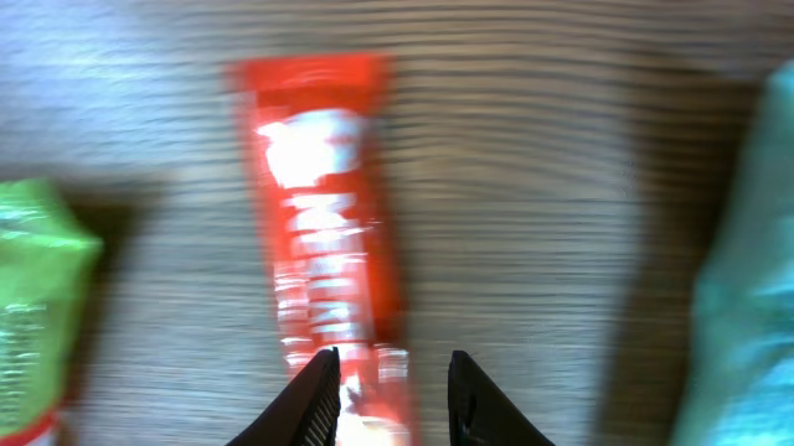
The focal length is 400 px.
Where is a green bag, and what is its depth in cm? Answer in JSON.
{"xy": [47, 248], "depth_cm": 9.9}
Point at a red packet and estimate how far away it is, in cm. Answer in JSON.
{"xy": [315, 93], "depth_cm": 9.7}
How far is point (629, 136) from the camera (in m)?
0.100
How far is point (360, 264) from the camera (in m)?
0.107
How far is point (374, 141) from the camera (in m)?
0.103
